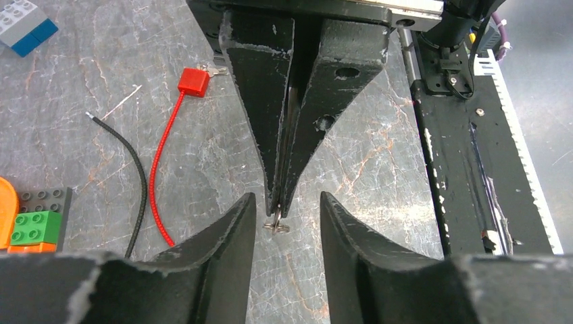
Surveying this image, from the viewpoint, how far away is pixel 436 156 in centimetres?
36.4

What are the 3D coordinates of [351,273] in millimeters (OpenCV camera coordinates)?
(15, 26, 70)

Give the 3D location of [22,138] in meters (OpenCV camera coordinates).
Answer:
(-0.333, -0.030, 0.359)

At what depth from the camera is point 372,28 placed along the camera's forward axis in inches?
3.43

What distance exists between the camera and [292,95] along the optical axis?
0.399ft

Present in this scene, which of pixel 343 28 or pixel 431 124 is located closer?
pixel 343 28

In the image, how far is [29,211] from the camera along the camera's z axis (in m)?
0.314

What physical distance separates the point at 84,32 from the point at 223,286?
508 mm

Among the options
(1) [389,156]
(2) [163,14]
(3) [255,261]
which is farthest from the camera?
(2) [163,14]

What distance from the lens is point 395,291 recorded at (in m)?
0.047

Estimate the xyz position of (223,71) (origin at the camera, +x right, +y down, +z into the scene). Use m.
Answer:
(-0.094, -0.126, 0.405)

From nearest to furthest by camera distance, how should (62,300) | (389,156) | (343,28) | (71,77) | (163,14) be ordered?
1. (62,300)
2. (343,28)
3. (389,156)
4. (71,77)
5. (163,14)

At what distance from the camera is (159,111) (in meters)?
0.379

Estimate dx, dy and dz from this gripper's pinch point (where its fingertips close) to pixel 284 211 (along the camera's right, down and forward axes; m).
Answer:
(-0.002, 0.010, 0.022)

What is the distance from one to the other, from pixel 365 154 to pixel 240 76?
0.286 metres

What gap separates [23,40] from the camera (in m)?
0.397

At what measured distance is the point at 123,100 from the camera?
38.3 centimetres

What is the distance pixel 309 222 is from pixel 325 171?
0.065m

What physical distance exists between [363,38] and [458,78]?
1.257 feet

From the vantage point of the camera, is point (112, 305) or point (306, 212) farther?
point (306, 212)

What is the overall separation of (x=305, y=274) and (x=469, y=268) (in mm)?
296

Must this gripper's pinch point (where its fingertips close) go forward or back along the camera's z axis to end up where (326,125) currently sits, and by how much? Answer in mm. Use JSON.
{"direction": "back", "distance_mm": 23}

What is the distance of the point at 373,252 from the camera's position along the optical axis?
0.247 feet

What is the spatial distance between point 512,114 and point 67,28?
64.3 centimetres

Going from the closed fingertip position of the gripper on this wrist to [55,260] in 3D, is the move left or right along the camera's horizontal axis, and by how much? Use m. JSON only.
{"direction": "left", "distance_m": 0.026}

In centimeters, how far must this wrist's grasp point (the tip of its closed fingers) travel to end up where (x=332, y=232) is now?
5.3

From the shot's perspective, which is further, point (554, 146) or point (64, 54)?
point (64, 54)
